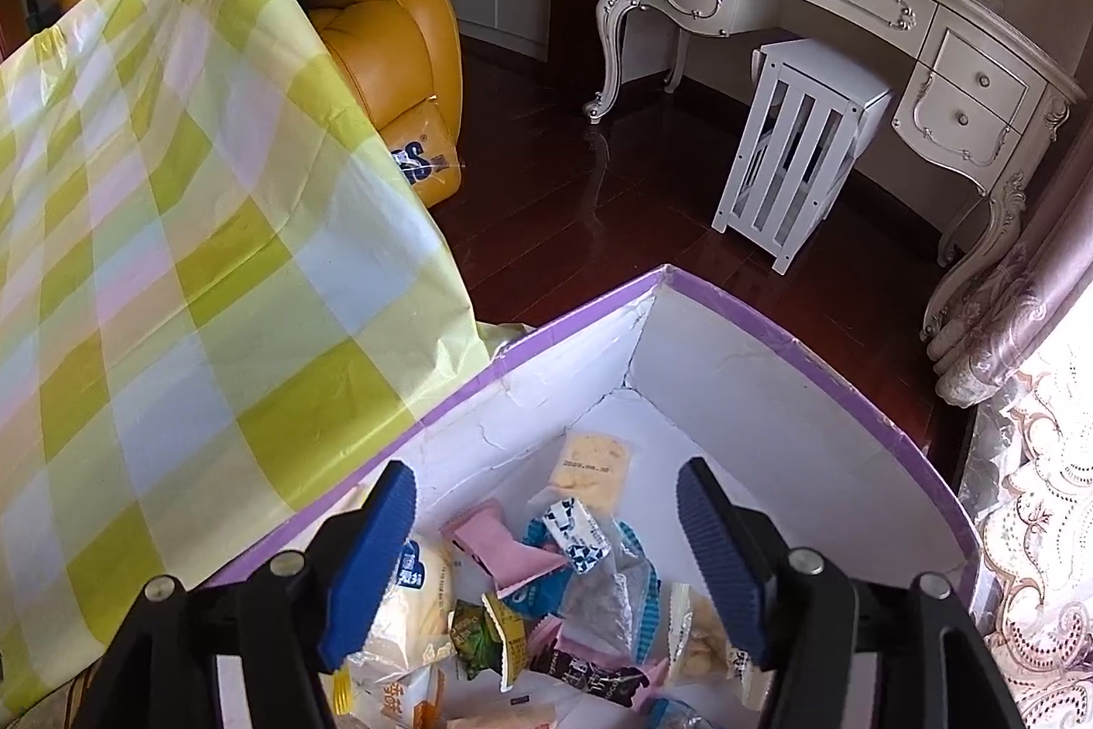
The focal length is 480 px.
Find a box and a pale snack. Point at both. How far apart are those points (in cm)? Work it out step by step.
Box: pixel (667, 365), depth ~ 28.0 cm
Pale snack: pixel (590, 473), depth ~ 25.5 cm
Offset in the image plane ~ 7.6 cm
Depth offset = 28.0 - 25.5 = 2.5 cm
Distance = sqrt(offset in the image plane**2 + depth offset**2) = sqrt(7.6**2 + 2.5**2) = 8.0 cm
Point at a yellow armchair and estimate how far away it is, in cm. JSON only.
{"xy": [379, 8], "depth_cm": 75.0}
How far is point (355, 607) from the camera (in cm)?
7.1
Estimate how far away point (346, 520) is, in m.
0.087
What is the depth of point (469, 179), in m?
1.199
